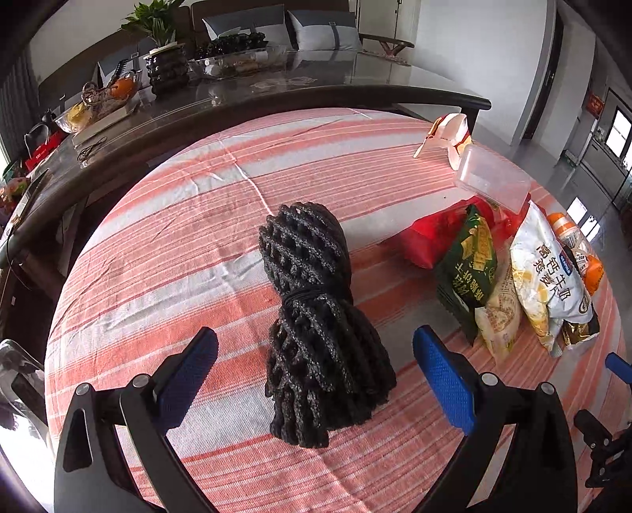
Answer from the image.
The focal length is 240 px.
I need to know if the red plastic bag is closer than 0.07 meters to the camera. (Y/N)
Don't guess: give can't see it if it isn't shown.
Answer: N
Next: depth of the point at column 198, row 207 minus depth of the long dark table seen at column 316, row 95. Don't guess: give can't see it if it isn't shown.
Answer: -0.128 meters
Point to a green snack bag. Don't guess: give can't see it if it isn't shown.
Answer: column 468, row 268
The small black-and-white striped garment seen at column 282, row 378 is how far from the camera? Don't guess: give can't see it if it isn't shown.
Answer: can't see it
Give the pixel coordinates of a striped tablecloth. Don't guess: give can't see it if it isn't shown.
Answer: column 178, row 245
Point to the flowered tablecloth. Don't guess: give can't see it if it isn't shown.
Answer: can't see it
